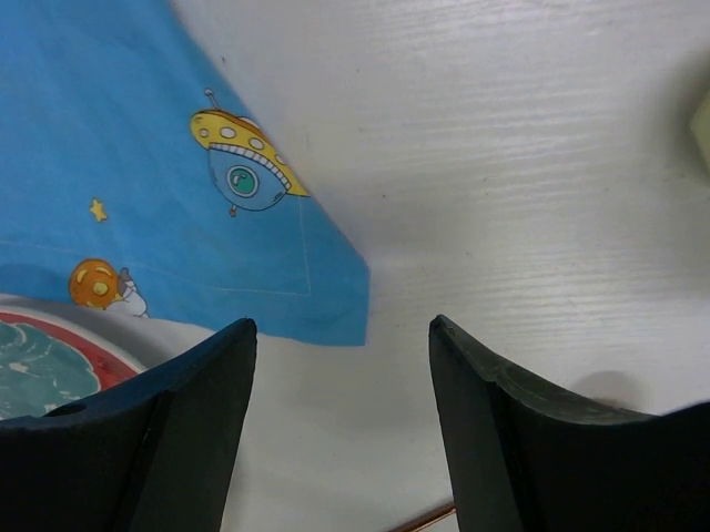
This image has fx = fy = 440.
Operator: can u tell if the plate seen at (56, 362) is left or right of gripper
Robot: left
Operator: How far is it, along the gripper's heading, from the fingertips to the plate? Use cm.
Robot: 3.2 centimeters
